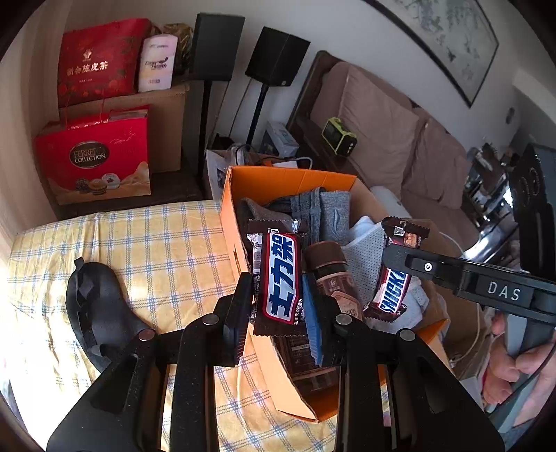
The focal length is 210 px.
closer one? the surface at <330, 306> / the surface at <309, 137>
The surface at <330, 306>.
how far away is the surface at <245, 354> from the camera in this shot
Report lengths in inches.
About 8.2 inches.
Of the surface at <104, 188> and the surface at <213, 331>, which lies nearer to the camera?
The surface at <213, 331>.
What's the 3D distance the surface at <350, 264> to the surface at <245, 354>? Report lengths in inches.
About 7.6 inches.
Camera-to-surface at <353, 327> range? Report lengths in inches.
About 2.8 inches.
